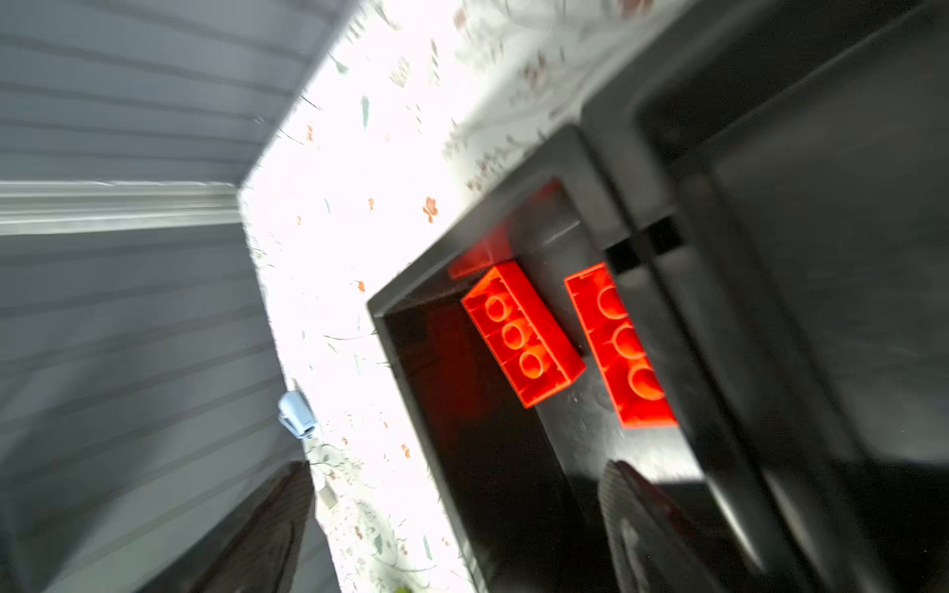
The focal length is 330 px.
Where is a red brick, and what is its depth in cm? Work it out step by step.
Pixel: (522, 333)
Edges: (491, 350), (551, 314)
Span in the image = sqrt((551 - 491)^2 + (350 - 314)^2) = 70 px
True span ≈ 3.6 cm
Depth = focal length * true span / span in the image = 330 * 3.6 / 70 = 17.0 cm
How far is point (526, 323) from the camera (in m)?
0.17
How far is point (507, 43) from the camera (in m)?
0.17
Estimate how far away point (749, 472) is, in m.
0.07
